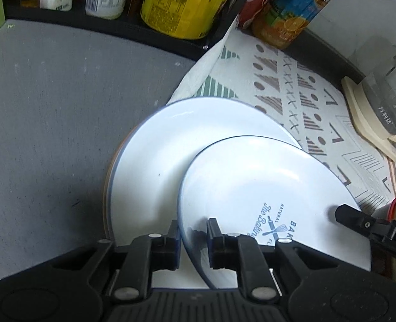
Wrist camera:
In this picture, how far from the camera is the larger white plate near 160,147? No need to be exact.
=> approximately 18 cm
In this picture, how far from the camera is pixel 55,122? No need to be exact.
=> approximately 20 cm
In this picture, how far from the camera is pixel 133,79? No need to be exact.
=> approximately 25 cm
In this picture, how far from the camera is pixel 28,245? No need to be exact.
=> approximately 15 cm
In this picture, how far from the camera is pixel 184,8? No need to be exact.
=> approximately 22 cm
In this picture, how far from the camera is pixel 146,223? No need to be exact.
=> approximately 15 cm
Between pixel 184,8 and the larger white plate near 160,147, what's the distance? No need to be exact.
=> approximately 17 cm
